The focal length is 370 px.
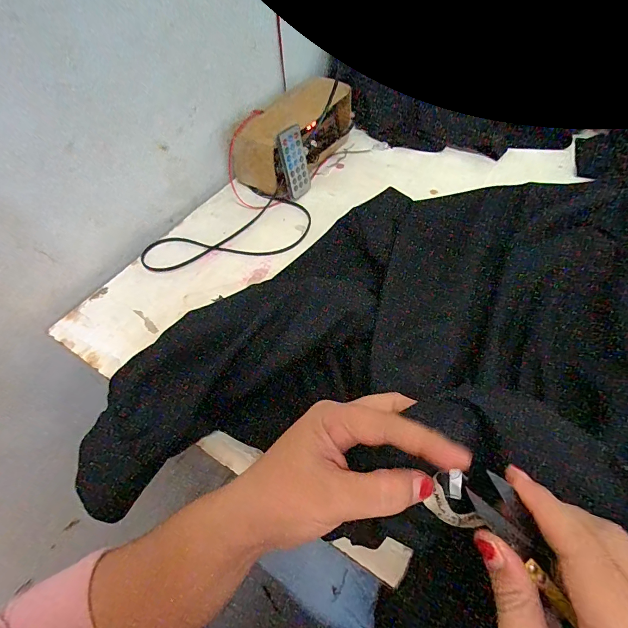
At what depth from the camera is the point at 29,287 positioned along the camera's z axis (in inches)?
15.07

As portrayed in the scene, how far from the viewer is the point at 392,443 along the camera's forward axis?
7.75 inches

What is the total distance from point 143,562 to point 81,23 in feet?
1.41

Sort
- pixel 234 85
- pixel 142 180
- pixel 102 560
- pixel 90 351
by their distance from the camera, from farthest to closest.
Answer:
1. pixel 234 85
2. pixel 142 180
3. pixel 90 351
4. pixel 102 560

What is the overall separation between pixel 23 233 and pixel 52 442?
26.7 cm

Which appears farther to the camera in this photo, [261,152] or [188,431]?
[261,152]

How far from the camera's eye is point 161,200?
0.46 metres

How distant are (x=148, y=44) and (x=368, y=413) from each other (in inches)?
16.66

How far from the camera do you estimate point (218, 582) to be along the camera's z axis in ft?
0.71

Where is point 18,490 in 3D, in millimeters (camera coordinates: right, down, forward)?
(-358, 214, 452)

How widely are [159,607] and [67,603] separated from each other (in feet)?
0.21

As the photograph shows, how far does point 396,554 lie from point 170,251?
0.39 m

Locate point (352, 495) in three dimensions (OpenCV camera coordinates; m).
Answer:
(0.019, 0.090, 0.184)

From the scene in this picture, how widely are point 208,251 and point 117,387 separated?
0.614ft

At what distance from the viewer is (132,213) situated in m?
0.44

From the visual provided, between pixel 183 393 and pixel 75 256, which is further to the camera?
pixel 75 256

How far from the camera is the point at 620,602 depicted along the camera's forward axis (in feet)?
0.47

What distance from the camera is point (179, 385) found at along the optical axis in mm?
338

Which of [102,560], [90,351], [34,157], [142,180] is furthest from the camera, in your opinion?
[142,180]

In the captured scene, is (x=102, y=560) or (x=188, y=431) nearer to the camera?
(x=102, y=560)

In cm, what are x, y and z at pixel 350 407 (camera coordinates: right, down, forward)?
(2.1, 5.2, 21.0)

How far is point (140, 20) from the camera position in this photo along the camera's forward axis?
36.6 centimetres

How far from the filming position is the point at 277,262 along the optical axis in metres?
0.44
